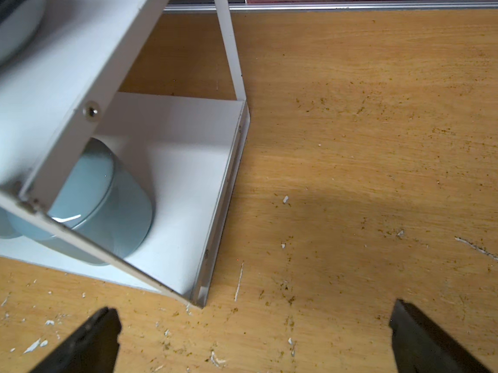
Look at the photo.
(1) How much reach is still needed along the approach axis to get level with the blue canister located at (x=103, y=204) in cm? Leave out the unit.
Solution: 10.0
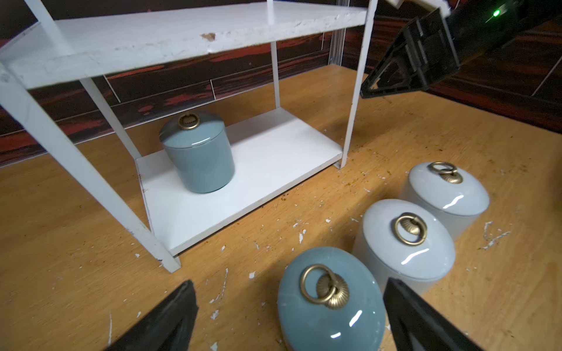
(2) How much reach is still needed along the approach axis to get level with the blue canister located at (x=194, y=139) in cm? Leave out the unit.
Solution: 14.8
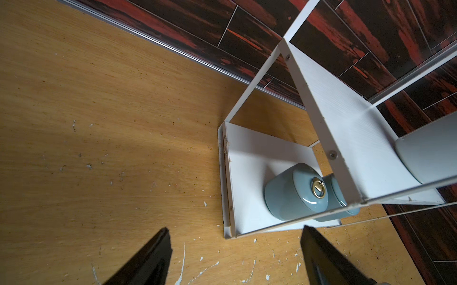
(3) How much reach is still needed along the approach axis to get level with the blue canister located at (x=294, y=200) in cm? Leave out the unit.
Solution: 11.0
